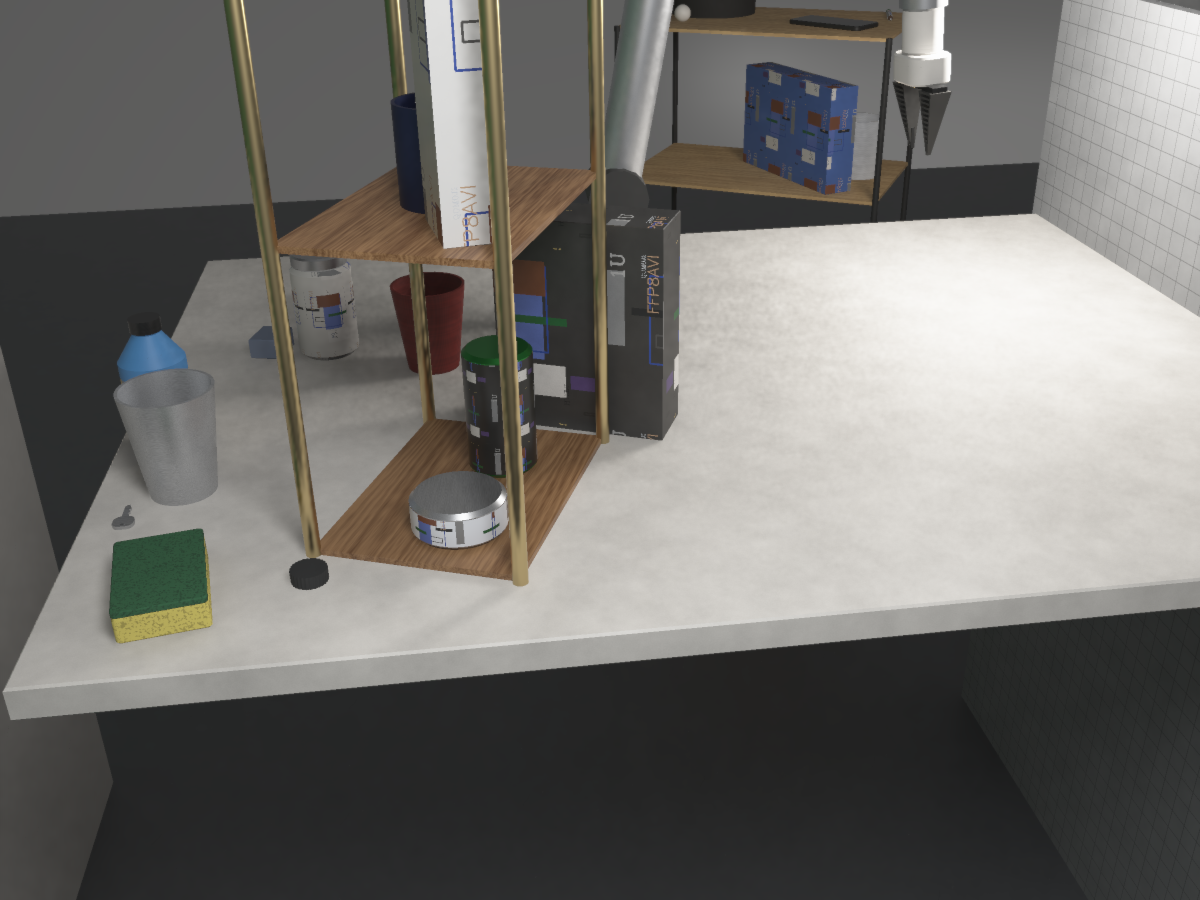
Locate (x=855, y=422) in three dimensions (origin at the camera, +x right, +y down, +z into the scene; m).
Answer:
(0.263, -0.028, 1.267)

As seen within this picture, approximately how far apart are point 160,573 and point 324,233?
0.986ft

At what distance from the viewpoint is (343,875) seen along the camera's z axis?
6.499 feet

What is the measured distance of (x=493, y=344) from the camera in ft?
3.726

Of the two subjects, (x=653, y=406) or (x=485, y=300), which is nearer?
(x=653, y=406)

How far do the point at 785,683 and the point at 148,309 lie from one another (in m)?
2.897

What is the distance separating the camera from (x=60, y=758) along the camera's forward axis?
1924 mm

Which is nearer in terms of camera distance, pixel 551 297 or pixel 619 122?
pixel 551 297

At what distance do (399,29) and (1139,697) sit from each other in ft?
4.366

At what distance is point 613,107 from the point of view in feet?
4.606

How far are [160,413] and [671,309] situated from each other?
0.485 m

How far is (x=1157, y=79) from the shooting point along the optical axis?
156.2 cm

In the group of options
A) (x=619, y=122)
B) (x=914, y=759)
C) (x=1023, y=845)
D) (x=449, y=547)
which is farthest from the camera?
(x=914, y=759)

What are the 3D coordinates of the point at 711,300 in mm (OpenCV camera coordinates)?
(145, -194, 1594)

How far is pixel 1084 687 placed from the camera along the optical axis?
1.871m

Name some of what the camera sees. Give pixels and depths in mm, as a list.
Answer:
- box (632, 319): 1187 mm
- can (458, 510): 1038 mm

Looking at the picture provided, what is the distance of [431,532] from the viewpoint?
1.041 meters

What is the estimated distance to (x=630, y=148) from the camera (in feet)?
4.647
